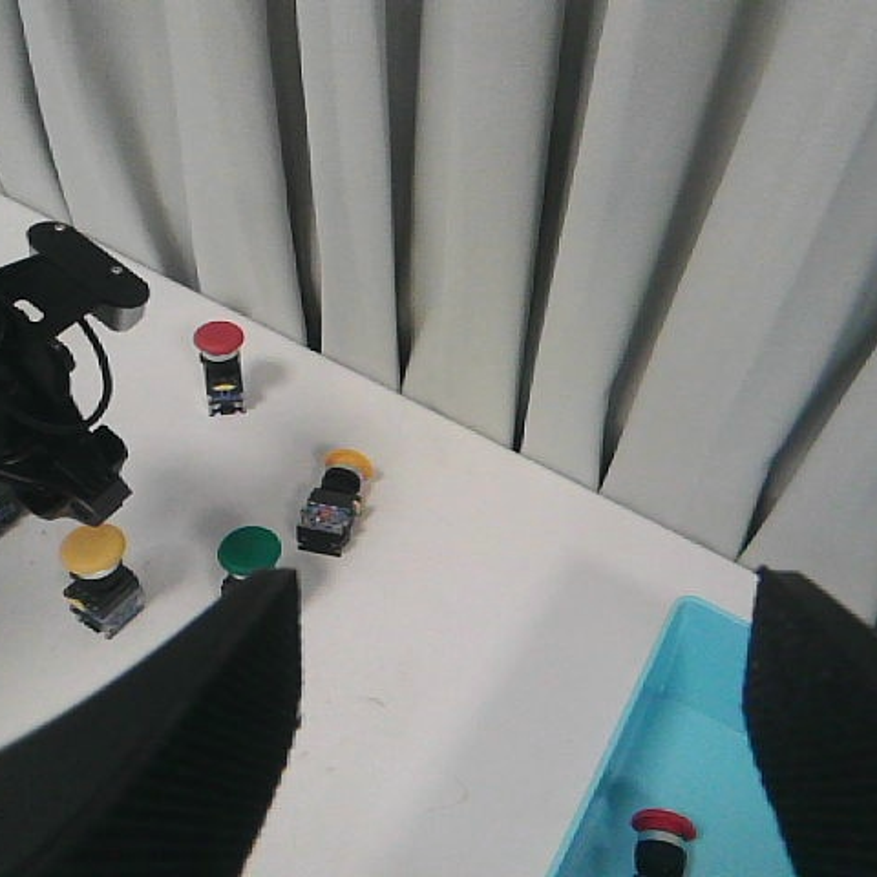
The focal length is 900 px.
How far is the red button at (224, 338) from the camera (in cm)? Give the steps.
Real size ~ 3.8 cm
Edge pixels: (194, 338), (243, 338)
Size in pixels = 243 - 194 = 49 px
Distance from the camera = focal length * real size / size in pixels = 900 * 3.8 / 49 = 69.8 cm
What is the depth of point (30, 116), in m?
0.83
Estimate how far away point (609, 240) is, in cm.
58.1
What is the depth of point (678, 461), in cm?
68.4
